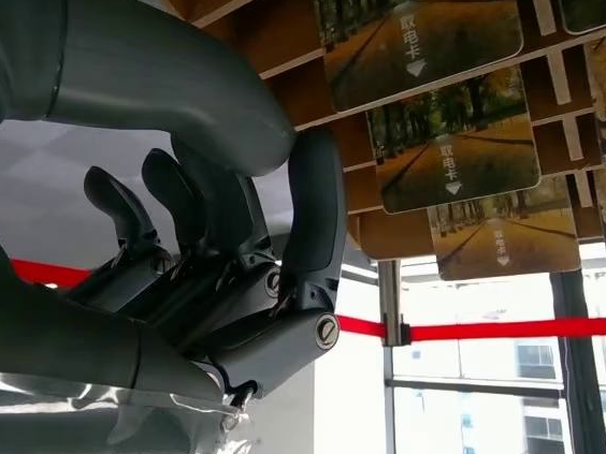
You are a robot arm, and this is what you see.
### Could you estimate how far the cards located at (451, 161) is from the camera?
Approximately 168 millimeters.

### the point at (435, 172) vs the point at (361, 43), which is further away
The point at (435, 172) is more distant.

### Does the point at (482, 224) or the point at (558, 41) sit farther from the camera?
Looks like the point at (482, 224).

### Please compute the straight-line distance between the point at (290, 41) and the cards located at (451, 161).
That's roughly 70 millimeters.

